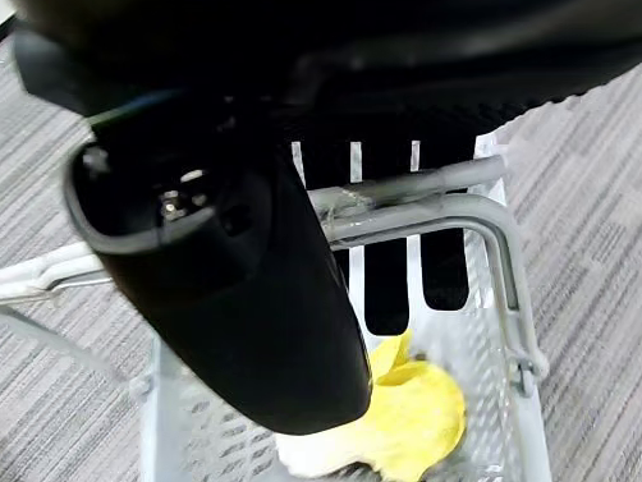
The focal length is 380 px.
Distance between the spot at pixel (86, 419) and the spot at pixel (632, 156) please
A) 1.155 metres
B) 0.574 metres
A
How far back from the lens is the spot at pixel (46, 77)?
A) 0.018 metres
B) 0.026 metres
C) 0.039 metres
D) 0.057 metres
D
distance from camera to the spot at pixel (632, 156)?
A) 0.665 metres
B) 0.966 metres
A
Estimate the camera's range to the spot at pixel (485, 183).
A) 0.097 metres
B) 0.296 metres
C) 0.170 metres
A
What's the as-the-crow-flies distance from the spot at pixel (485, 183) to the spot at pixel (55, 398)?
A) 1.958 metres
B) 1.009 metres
B
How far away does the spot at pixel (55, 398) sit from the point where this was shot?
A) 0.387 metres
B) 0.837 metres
B
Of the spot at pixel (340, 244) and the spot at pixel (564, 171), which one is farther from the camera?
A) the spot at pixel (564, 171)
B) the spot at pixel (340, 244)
A
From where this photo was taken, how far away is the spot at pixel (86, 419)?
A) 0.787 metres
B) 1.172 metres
A
